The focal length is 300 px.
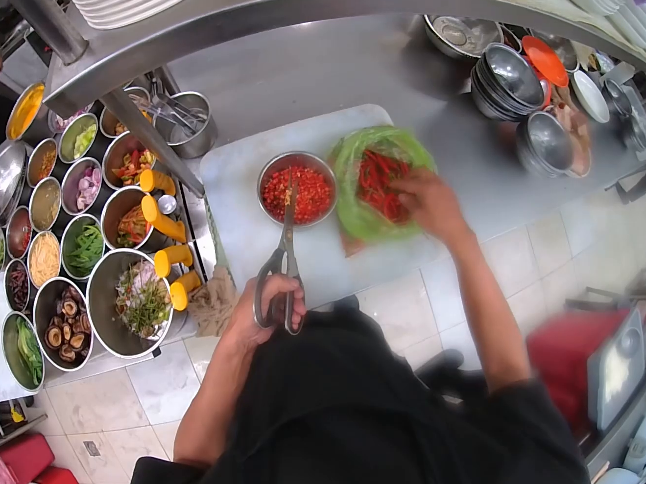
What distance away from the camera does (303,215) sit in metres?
0.493

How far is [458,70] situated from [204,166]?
2.482 ft

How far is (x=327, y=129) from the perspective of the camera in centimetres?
57.4

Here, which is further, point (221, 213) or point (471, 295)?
point (221, 213)

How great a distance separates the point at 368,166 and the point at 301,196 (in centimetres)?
13.5

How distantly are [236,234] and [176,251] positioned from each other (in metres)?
0.112

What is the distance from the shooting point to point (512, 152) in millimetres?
651

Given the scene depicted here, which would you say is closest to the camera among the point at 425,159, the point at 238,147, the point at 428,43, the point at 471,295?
the point at 471,295

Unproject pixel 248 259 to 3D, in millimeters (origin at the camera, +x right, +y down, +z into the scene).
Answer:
(-129, 30, 512)

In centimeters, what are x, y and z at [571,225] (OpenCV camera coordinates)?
(169.8, -14.4, 152.9)

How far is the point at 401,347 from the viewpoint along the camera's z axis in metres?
1.385

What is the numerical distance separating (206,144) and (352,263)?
14.67 inches

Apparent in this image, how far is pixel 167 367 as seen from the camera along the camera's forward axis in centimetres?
126.2

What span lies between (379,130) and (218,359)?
423 mm

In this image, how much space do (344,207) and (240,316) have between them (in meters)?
0.233

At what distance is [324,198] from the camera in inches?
19.75

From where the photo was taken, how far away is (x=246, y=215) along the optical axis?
52.4 centimetres

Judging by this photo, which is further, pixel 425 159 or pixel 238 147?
pixel 238 147

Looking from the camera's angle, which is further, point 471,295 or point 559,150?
point 559,150

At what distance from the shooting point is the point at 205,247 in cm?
53.9

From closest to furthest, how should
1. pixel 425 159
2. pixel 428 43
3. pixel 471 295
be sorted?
pixel 471 295 → pixel 425 159 → pixel 428 43

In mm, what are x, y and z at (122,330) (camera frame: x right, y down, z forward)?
(-391, 168, 472)

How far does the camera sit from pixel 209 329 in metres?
0.510
